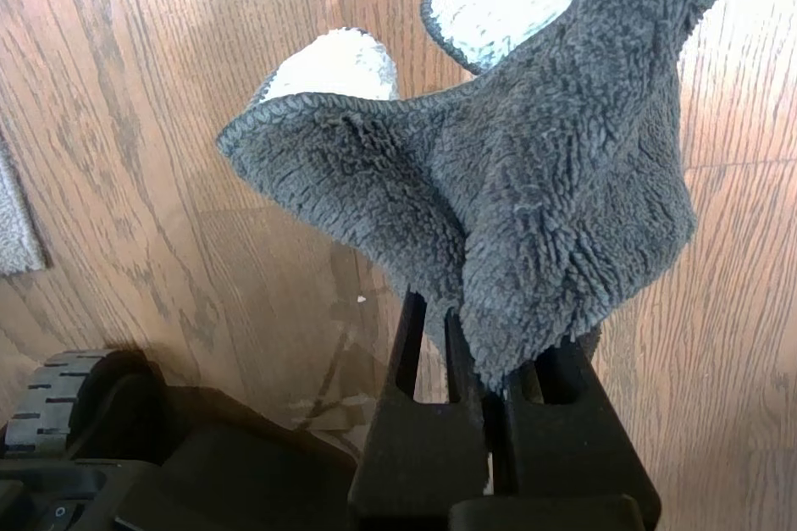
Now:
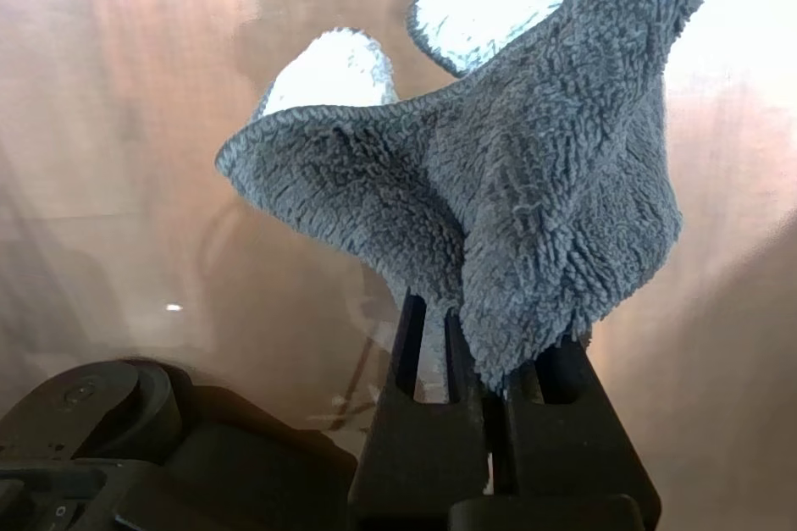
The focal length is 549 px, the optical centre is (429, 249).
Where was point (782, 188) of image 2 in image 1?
out of view
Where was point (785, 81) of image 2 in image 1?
out of view
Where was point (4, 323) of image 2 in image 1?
[184, 320]
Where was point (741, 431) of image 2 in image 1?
out of view
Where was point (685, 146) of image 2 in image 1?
out of view
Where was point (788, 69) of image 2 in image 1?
out of view
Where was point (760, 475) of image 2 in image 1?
out of view
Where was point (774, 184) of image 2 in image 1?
out of view
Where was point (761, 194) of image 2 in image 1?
out of view
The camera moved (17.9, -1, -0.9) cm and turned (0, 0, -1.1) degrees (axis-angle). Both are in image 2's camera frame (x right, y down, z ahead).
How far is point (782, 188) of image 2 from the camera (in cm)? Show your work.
Same point in image 1: out of view, so can't triangulate
Depth: about 46.6 cm
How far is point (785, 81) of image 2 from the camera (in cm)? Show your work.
Same point in image 1: out of view, so can't triangulate
Depth: about 43.0 cm
